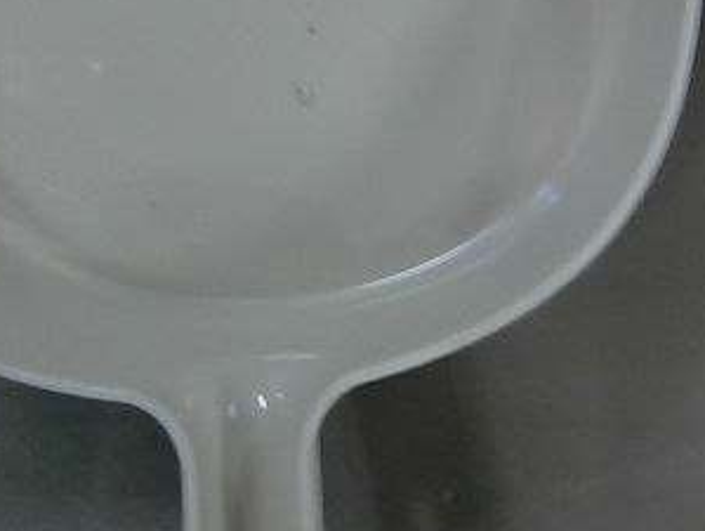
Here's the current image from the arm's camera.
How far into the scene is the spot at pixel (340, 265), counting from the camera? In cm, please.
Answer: approx. 30.4 centimetres
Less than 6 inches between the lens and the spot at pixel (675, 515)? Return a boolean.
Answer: false
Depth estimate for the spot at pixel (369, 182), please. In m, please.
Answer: approx. 0.301 metres
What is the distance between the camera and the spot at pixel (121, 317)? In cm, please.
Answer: approx. 30.3 centimetres
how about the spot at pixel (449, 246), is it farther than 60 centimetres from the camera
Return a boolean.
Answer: false
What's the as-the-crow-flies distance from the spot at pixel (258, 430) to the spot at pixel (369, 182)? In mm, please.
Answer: approx. 84 millimetres
